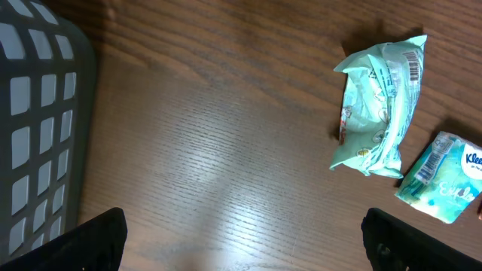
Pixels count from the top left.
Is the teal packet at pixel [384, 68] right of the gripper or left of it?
right
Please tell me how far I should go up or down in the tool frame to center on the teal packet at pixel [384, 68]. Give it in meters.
0.037 up
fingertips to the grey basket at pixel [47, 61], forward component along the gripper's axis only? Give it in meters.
0.093
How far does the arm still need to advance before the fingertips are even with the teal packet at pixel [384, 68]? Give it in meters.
0.115
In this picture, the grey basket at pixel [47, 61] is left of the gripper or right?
left
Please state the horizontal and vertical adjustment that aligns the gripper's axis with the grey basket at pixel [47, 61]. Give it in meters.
0.127 left, then 0.046 up
